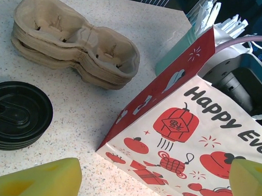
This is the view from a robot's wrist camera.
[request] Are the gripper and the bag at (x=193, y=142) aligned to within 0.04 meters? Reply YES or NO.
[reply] NO
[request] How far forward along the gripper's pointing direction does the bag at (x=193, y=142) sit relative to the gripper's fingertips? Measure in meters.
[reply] The bag at (x=193, y=142) is 0.119 meters ahead.
